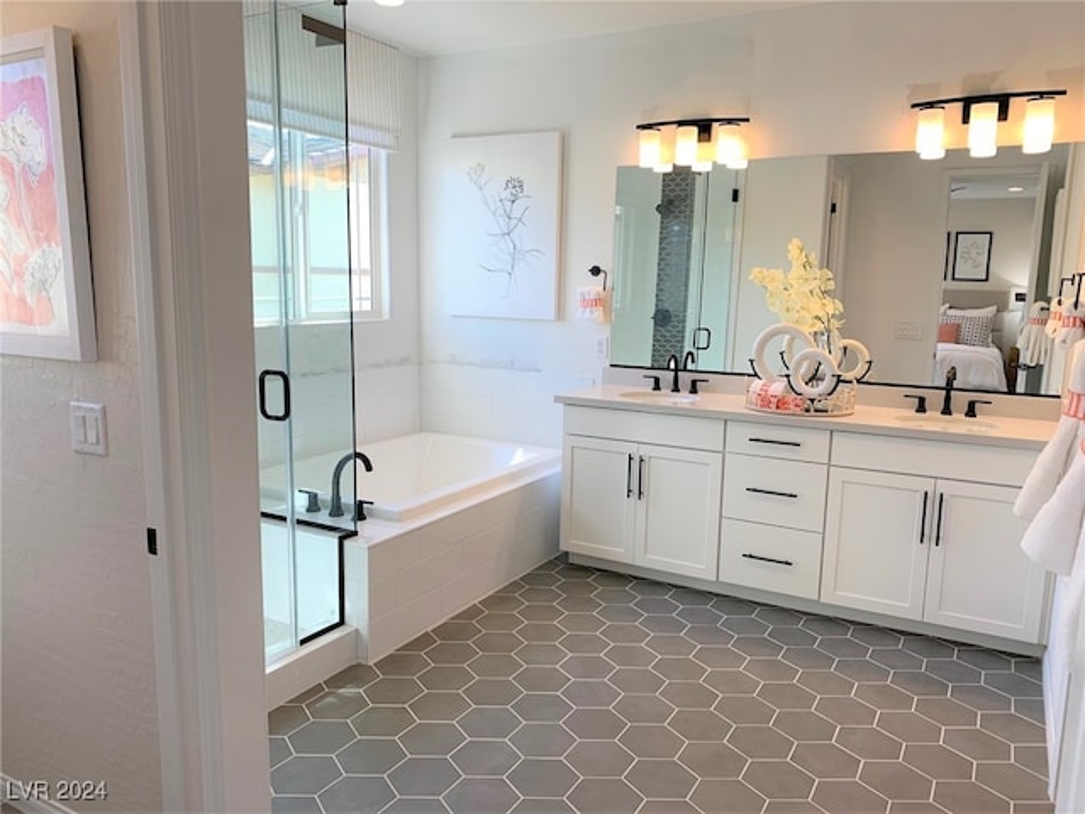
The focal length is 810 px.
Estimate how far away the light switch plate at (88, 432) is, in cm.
174.8
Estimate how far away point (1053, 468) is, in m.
2.344
